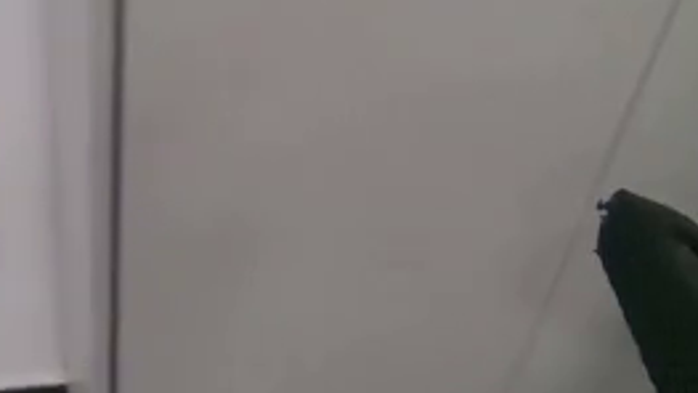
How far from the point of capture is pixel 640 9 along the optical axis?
0.448m

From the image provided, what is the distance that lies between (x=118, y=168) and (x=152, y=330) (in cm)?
10.6

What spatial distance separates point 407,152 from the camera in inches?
17.39

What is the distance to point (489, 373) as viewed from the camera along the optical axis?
0.582 m

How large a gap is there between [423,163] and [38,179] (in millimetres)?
383

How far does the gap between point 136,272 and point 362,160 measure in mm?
125

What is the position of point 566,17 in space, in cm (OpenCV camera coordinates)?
(9.9, -8.4, 43.3)

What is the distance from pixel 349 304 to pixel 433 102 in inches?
5.05

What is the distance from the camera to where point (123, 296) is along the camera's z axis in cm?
42.1

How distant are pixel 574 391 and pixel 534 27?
308 millimetres

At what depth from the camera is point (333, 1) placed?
376mm

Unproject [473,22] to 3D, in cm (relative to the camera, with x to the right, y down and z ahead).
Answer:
(5.4, -7.9, 41.3)

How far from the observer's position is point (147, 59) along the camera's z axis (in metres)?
0.356

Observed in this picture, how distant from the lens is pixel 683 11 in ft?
1.510

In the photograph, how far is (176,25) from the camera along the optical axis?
353 millimetres

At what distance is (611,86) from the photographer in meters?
0.470

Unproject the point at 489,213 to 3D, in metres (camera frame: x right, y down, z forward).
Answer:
(0.074, 0.010, 0.490)
